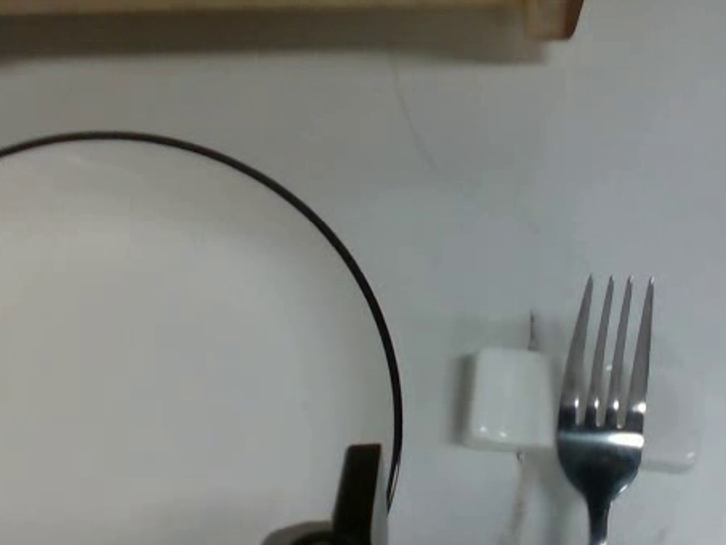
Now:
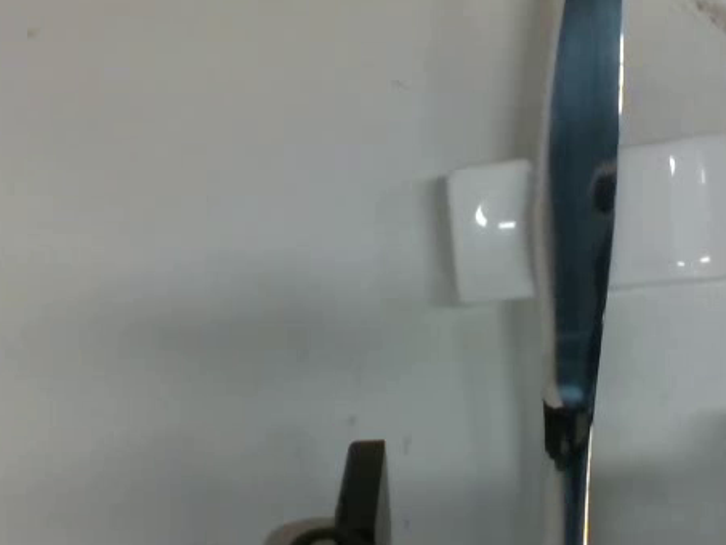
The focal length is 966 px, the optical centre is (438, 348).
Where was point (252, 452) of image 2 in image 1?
out of view
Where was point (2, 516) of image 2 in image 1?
out of view
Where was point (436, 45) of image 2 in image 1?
out of view
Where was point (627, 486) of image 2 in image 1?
out of view
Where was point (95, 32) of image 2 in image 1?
out of view
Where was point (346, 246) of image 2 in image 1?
out of view
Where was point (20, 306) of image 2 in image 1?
out of view
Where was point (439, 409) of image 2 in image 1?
out of view
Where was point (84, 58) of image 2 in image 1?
out of view
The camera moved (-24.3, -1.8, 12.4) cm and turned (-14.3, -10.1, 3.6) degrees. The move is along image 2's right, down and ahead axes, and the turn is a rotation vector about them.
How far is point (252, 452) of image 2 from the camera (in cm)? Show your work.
In image 1: out of view, so can't triangulate
Depth ≈ 24.8 cm
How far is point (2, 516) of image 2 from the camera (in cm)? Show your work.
In image 1: out of view, so can't triangulate
Depth ≈ 25.9 cm
